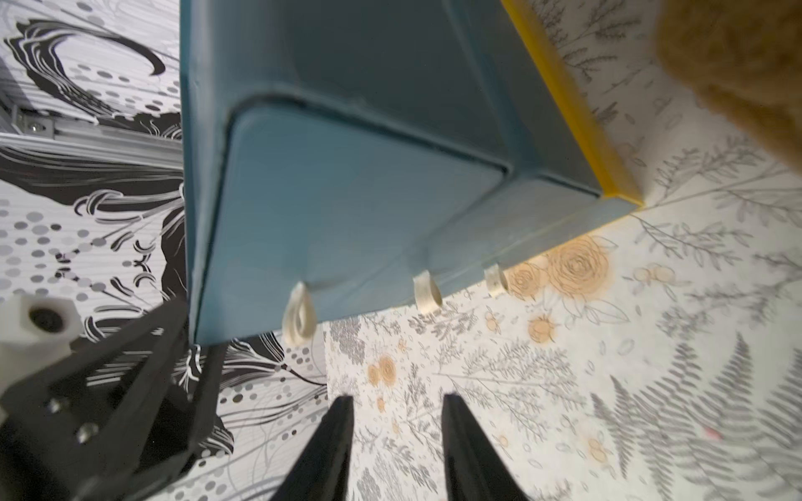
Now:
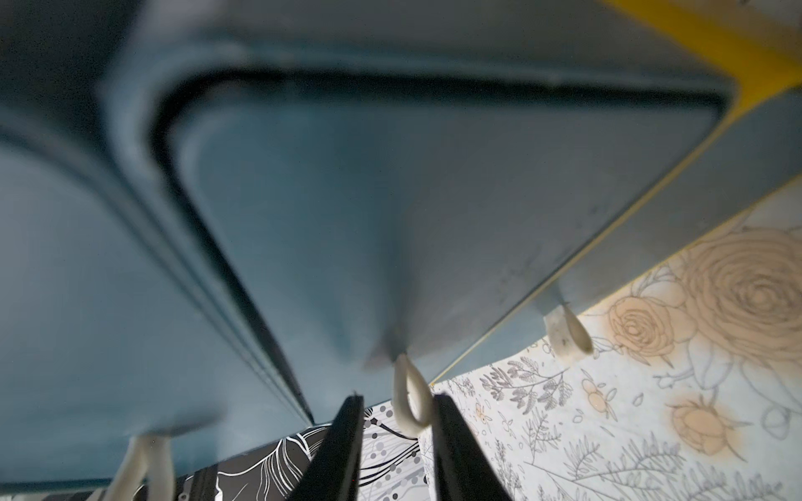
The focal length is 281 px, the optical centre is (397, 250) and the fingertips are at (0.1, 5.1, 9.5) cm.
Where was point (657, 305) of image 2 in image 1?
[535, 268]
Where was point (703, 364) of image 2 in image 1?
[548, 298]
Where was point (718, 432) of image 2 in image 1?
[547, 331]
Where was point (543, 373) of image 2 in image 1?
[460, 310]
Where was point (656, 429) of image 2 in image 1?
[520, 335]
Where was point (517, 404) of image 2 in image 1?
[435, 334]
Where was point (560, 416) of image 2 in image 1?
[466, 337]
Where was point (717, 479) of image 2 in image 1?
[542, 354]
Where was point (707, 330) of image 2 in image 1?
[553, 280]
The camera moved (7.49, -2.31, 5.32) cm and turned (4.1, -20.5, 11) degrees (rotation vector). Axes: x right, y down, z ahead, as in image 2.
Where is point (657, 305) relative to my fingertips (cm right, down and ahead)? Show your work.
Match in image 1: (535, 268)
Lens distortion: small
With the camera's turn undone = (535, 268) rotated by (-4.1, 20.5, -11) degrees = (699, 250)
Shift in y = 250 − 305 = -55 px
Pixels from centre = 250 − 250 = 0 px
Depth = (focal length × move down − pixels from centre × move ahead) / shift = (281 × (-2.31) − 0 × 5.32) / (-55) = (-649.11 − 0) / (-55) = -649.11 / (-55) = 11.8 cm
Right of the camera = (x − centre x) × depth / focal length = (657 − 397) × 11.8 / 281 = 10.9 cm
Down from the camera = (y − centre y) × depth / focal length = (305 − 250) × 11.8 / 281 = 2.3 cm
Offset = (right, down, depth) − fingertips = (10.9, 2.3, 11.8) − (0.1, 5.1, 9.5) = (10.8, -2.8, 2.3) cm
Between the fingers? no
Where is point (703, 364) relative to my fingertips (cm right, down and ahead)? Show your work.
Match in image 1: (548, 298)
Lens distortion: small
With the camera's turn undone = (548, 298) rotated by (-4.1, 20.5, -11) degrees = (733, 287)
Shift in y = 287 − 364 = -77 px
Pixels from centre = 287 − 250 = 37 px
Depth = (focal length × move down − pixels from centre × move ahead) / shift = (281 × (-2.31) − 37 × 5.32) / (-77) = (-649.11 − 196.84) / (-77) = -845.95 / (-77) = 11.0 cm
Right of the camera ≈ 12.1 cm
Down from the camera ≈ 4.2 cm
Offset = (right, down, depth) − fingertips = (12.1, 4.2, 11.0) − (0.1, 5.1, 9.5) = (12.0, -0.9, 1.5) cm
Between the fingers? no
